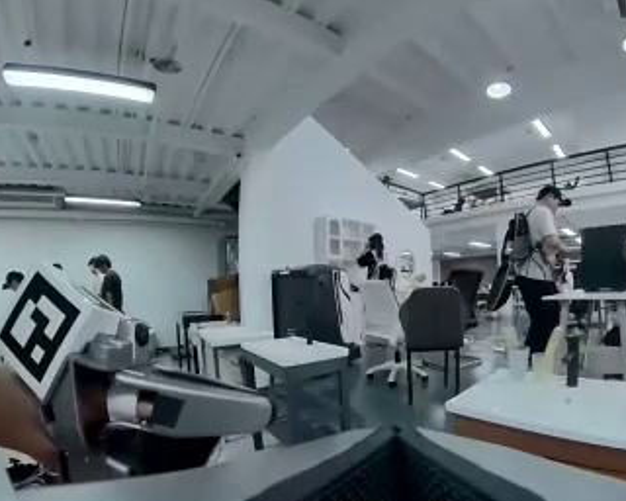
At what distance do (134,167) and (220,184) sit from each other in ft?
4.26

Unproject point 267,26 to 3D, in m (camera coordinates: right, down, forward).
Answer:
(-0.335, -1.310, 1.593)

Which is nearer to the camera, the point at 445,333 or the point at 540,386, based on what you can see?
the point at 540,386

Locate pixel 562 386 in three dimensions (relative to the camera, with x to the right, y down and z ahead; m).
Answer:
(0.787, 0.440, 0.660)

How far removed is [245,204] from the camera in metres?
3.16

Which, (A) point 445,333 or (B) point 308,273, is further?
(B) point 308,273

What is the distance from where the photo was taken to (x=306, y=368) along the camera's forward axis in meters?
1.41

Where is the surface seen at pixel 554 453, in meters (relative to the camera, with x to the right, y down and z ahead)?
(0.544, 0.483, 0.438)

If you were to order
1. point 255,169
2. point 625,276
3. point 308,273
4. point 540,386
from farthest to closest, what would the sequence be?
point 255,169 > point 308,273 > point 625,276 > point 540,386

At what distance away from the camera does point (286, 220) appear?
3.84 m

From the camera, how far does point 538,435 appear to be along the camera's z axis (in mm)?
480

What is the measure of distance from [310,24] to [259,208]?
6.071 ft

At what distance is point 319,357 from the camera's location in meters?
1.52

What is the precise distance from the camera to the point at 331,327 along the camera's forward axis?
9.125 ft

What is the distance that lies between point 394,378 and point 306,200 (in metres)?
2.69

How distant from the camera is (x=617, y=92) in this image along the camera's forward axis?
11.563 feet

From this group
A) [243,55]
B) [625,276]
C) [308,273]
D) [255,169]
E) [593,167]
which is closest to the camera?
[625,276]

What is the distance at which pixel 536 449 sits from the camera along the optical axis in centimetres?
47.7

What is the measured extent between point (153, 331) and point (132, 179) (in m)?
2.50

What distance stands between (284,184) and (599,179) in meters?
6.17

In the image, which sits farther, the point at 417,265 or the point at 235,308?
the point at 417,265

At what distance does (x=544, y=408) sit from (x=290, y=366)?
110.2cm

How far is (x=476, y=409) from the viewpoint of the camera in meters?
0.64
